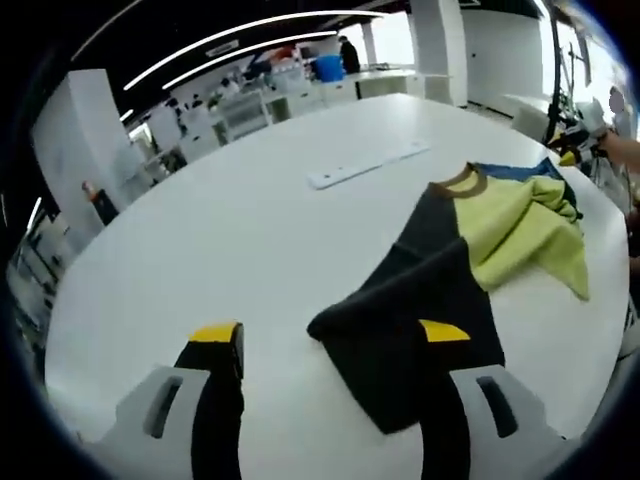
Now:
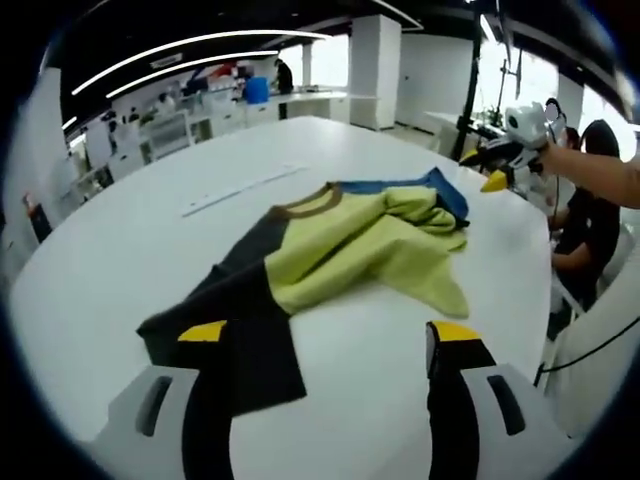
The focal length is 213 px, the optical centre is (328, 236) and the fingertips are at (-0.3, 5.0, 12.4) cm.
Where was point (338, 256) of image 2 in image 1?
[511, 239]
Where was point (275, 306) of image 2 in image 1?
[474, 287]
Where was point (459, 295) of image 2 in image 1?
[586, 279]
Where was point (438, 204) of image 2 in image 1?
[564, 195]
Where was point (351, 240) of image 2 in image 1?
[518, 224]
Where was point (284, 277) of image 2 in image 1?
[477, 257]
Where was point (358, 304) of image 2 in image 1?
[527, 285]
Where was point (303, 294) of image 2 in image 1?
[499, 275]
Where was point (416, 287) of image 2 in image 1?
[562, 271]
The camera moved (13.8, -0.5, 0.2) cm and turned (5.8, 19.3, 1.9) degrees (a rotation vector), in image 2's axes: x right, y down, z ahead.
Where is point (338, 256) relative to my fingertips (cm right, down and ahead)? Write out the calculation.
In image 1: (511, 239)
Lens distortion: too large to triangulate
Estimated depth: about 24.1 cm
Right of the camera = (x - centre x) * depth / focal length = (338 - 328) * 24.1 / 213 = 1.1 cm
Down from the camera = (y - centre y) * depth / focal length = (256 - 236) * 24.1 / 213 = 2.3 cm
Offset = (right, down, depth) - fingertips = (1.1, 2.3, 24.1) - (-0.3, 5.0, 12.4) = (1.4, -2.7, 11.7) cm
Is that point where the fingertips would close? no
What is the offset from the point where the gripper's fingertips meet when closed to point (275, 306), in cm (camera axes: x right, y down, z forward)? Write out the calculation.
In image 1: (474, 287)
Lens distortion: too large to triangulate
Estimated depth: about 20.3 cm
Right of the camera: about -5.4 cm
Down from the camera: about 7.1 cm
Offset = (right, down, depth) - fingertips = (-5.4, 7.1, 20.3) - (-0.3, 5.0, 12.4) = (-5.1, 2.1, 7.9) cm
Is that point where the fingertips would close? no
